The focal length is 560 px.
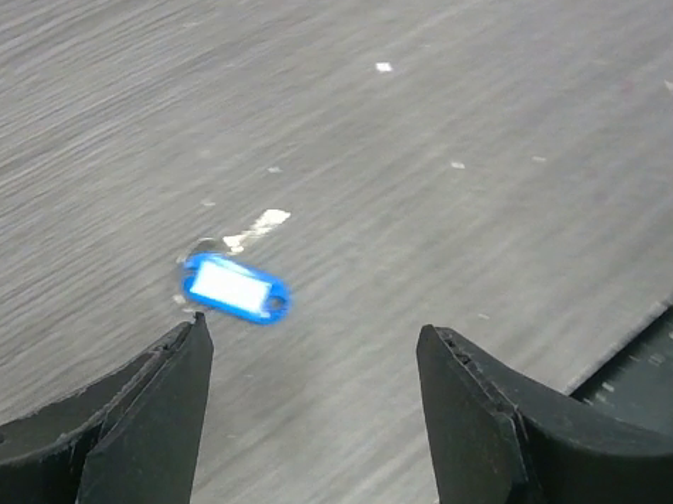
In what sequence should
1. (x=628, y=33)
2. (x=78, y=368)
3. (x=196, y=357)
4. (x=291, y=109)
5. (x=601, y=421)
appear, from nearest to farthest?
(x=601, y=421) < (x=196, y=357) < (x=78, y=368) < (x=291, y=109) < (x=628, y=33)

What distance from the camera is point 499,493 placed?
0.285ft

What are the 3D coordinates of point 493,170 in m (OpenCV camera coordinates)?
(0.081, -0.042, 0.291)

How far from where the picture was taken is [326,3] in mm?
282

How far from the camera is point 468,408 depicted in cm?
10.3

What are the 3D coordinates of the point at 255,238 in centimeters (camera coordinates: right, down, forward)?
(-3.6, -0.6, 25.0)

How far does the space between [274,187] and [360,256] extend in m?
0.051

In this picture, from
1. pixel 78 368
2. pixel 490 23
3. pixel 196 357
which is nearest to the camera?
pixel 196 357

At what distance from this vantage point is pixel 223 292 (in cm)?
23.6

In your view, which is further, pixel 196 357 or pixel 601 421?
pixel 196 357

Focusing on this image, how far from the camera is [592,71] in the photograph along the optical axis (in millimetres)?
322

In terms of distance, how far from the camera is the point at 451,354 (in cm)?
11.8

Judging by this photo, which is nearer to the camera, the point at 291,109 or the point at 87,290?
the point at 87,290

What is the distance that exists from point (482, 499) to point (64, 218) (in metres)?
0.201

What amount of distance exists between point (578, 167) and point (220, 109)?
19.3 cm

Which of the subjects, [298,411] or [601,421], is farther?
[298,411]

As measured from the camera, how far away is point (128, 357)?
22.6 cm

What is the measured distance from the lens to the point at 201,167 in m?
0.249

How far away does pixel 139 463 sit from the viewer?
91 mm

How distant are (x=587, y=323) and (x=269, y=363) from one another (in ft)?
0.551

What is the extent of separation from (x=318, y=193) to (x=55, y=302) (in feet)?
0.401

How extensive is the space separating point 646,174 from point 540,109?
0.247ft

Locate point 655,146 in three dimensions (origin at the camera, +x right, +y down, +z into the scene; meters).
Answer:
(0.185, -0.061, 0.325)
